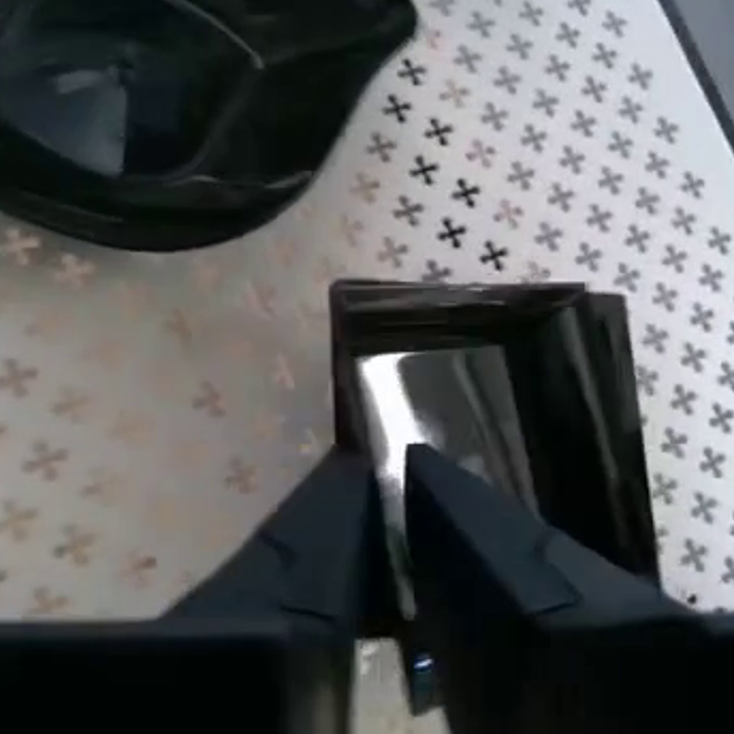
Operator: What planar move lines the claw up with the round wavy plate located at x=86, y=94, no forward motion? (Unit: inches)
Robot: left 2.1 inches, then up 2.2 inches
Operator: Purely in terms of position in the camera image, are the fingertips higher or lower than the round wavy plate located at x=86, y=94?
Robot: lower
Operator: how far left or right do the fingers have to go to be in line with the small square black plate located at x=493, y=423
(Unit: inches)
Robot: right 0.8 inches
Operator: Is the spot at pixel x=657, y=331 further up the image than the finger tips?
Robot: yes
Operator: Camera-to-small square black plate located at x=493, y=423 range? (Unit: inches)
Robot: 5.1 inches
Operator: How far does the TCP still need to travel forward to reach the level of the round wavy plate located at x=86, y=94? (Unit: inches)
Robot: 1.3 inches
